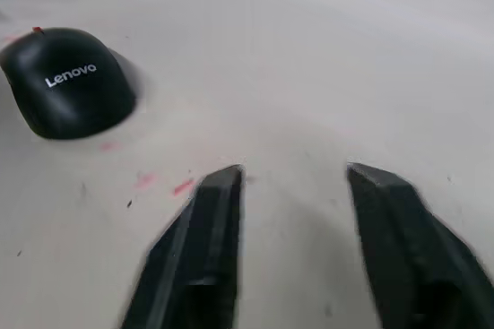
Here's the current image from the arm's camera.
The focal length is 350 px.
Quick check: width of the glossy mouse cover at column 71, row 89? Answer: 62 mm.
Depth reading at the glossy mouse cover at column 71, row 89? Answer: 190 mm.
